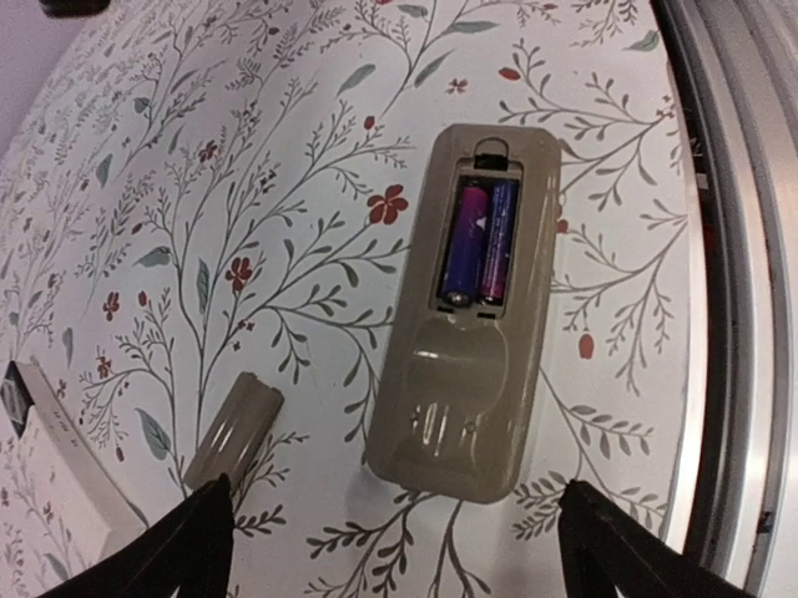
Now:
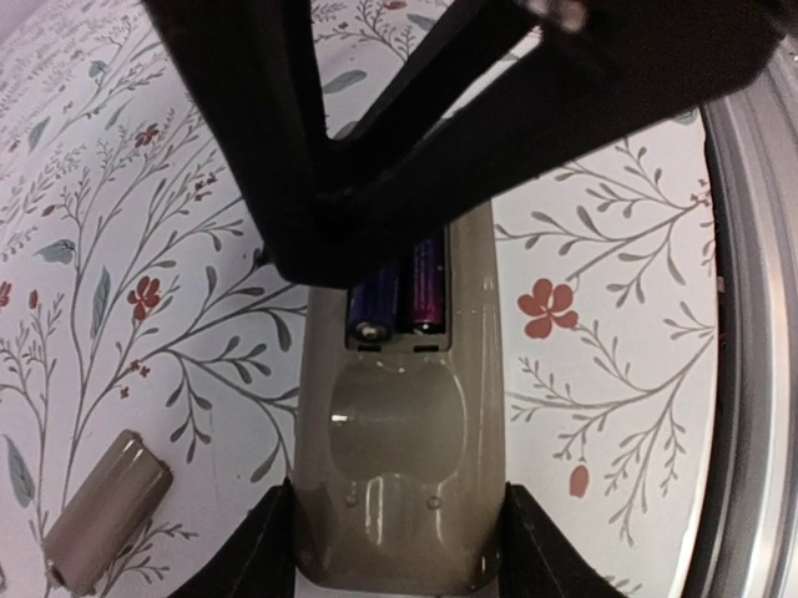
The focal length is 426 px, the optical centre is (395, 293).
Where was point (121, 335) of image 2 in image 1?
[226, 305]
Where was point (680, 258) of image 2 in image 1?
[650, 164]
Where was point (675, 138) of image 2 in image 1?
[639, 66]
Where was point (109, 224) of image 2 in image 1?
[195, 226]
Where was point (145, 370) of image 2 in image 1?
[250, 325]
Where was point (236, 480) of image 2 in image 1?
[332, 387]
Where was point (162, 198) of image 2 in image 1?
[235, 197]
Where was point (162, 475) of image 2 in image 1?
[276, 398]
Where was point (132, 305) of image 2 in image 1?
[230, 281]
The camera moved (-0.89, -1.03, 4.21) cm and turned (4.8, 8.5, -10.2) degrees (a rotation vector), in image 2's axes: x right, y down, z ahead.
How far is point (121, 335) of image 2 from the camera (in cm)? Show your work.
Match in image 1: (226, 305)
Lens distortion: too large to triangulate
Estimated depth: about 12.5 cm
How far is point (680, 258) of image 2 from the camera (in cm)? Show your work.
Match in image 1: (650, 164)
Lens distortion: too large to triangulate
Estimated depth: about 11.9 cm
